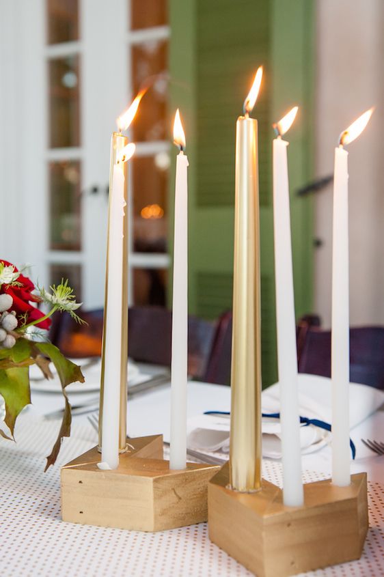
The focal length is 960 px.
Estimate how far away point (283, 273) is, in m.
0.674
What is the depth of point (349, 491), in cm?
70.5
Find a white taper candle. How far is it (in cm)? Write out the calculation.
Position in the image: (286, 329)
Edges: (281, 121), (292, 504)
Size in the image = √((292 - 281)² + (504 - 121)²) = 383 px
Physical size ≈ 26.9 cm
Depth = focal length × physical size / size in the image = 960 × 26.9 / 383 = 67.4 cm
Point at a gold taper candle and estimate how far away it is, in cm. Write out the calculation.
Position in the image: (247, 309)
Edges: (247, 490), (260, 67)
Size in the image = √((260 - 247)² + (490 - 67)²) = 423 px
Physical size ≈ 30.8 cm
Depth = focal length × physical size / size in the image = 960 × 30.8 / 423 = 69.9 cm
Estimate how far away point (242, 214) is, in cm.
69.1
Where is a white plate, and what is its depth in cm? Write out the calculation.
Position in the image: (74, 386)
Edges: (31, 383), (139, 371)
Size in the image = √((139 - 31)² + (383 - 371)²) = 109 px
Physical size ≈ 14.0 cm
Depth = focal length × physical size / size in the image = 960 × 14.0 / 109 = 123.3 cm
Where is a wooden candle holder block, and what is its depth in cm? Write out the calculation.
Position in the image: (135, 489)
Edges: (61, 489), (206, 491)
Size in the image = √((206 - 61)² + (491 - 489)²) = 145 px
Physical size ≈ 11.2 cm
Depth = focal length × physical size / size in the image = 960 × 11.2 / 145 = 74.2 cm
